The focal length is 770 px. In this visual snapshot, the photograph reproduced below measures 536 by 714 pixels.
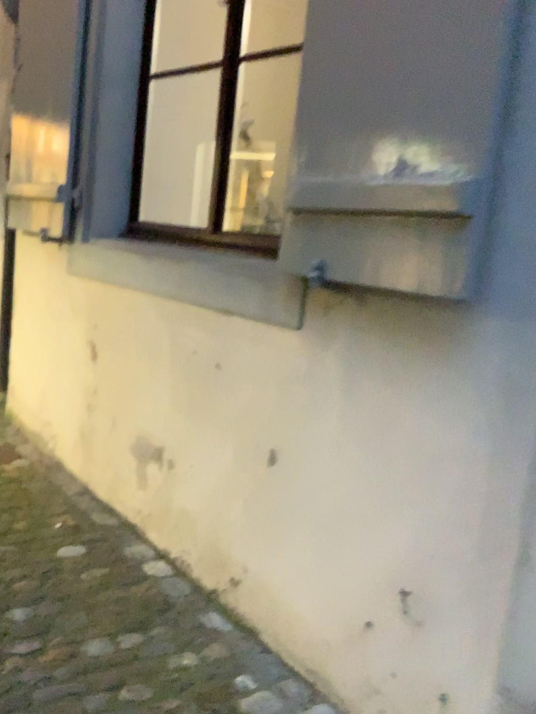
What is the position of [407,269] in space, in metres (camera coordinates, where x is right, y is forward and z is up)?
(0.30, 1.64, 0.19)

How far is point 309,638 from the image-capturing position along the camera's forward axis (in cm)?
204

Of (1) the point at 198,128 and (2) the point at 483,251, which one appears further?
(1) the point at 198,128

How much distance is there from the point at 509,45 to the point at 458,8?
125 mm

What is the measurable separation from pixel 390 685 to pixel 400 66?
141 centimetres

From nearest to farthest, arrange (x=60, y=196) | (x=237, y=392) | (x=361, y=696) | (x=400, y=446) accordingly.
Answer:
(x=400, y=446) < (x=361, y=696) < (x=237, y=392) < (x=60, y=196)

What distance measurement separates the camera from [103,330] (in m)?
2.94

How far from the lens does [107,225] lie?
3103 mm

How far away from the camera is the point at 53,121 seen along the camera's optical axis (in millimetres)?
3195

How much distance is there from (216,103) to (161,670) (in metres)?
1.97

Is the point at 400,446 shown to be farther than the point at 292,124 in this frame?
No

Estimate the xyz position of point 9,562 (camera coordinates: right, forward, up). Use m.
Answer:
(-0.83, 2.48, -0.66)

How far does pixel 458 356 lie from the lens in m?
1.65

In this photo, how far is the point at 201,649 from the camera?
2.12 metres

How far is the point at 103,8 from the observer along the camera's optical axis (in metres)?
2.98

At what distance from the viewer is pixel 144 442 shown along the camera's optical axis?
272 cm

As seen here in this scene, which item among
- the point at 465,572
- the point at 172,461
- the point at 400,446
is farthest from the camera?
the point at 172,461

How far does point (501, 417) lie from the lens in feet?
5.14

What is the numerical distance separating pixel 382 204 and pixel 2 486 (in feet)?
6.63

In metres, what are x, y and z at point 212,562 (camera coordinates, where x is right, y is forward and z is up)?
(-0.17, 2.40, -0.64)

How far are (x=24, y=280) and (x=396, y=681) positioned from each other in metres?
2.54

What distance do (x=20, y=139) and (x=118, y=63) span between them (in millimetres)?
704

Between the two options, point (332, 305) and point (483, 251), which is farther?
point (332, 305)
